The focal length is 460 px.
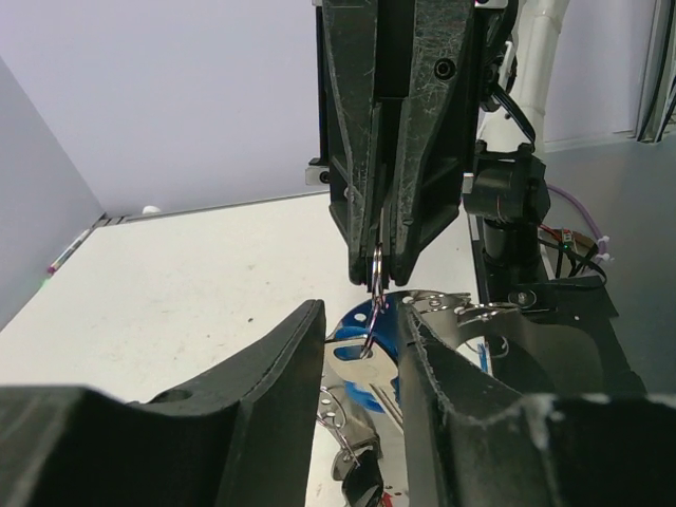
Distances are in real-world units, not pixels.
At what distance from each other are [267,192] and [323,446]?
584 millimetres

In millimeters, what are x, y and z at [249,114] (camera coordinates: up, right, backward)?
(243, -153, -820)

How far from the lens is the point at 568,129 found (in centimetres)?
73.2

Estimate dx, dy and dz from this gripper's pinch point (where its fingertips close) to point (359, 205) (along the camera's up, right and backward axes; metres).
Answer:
(0.035, 0.000, -0.004)

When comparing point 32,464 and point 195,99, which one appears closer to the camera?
point 32,464

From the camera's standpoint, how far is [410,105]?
0.531 feet

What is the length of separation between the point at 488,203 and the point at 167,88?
614mm

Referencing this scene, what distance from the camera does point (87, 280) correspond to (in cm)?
78.0

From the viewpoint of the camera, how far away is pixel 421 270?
58.5cm

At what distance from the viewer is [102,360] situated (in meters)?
0.611

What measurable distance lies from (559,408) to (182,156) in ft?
3.075

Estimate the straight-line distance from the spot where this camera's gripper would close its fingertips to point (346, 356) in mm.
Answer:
18

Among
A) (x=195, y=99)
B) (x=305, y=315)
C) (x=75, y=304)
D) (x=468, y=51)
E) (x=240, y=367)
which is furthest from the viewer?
(x=195, y=99)

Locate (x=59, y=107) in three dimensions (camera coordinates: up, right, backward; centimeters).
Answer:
(26.6, -50.4, -87.2)

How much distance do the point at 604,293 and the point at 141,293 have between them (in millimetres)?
633

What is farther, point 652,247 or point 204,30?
point 204,30

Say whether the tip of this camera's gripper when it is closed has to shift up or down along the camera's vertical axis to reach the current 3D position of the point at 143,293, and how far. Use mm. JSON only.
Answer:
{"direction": "down", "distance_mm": 41}

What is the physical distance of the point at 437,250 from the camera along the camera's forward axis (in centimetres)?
61.1

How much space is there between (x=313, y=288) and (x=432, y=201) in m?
0.434

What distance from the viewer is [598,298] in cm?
46.9

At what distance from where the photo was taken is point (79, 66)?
0.817 m

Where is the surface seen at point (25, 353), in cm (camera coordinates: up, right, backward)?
(-13.9, -43.2, -66.6)

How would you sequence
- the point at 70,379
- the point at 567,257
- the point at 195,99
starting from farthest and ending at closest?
1. the point at 195,99
2. the point at 70,379
3. the point at 567,257

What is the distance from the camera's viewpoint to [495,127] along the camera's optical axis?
454 mm

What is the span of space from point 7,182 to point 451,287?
759mm

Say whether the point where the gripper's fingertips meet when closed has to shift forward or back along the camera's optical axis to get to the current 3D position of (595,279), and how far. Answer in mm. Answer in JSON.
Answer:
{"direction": "forward", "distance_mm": 340}
